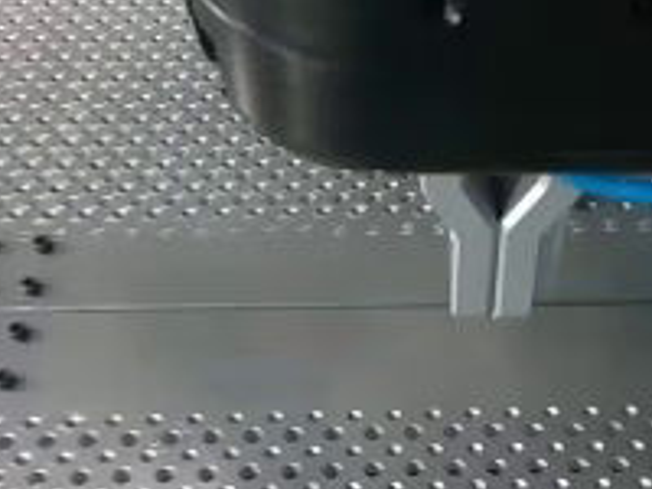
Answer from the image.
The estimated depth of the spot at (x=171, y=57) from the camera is 69cm.
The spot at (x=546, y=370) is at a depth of 51cm.
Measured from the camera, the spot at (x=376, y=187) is 60cm away.
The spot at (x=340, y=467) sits 48cm from the camera.
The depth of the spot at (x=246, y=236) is 58cm.
